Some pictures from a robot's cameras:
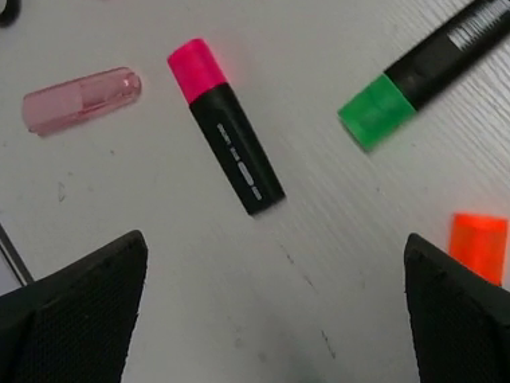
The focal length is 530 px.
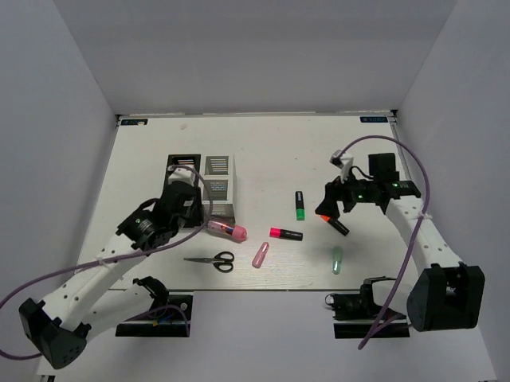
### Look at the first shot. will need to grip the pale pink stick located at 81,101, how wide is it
2.7 centimetres

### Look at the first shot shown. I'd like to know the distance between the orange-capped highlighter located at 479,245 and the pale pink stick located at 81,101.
24.8 centimetres

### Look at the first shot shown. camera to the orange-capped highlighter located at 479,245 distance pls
25.1 centimetres

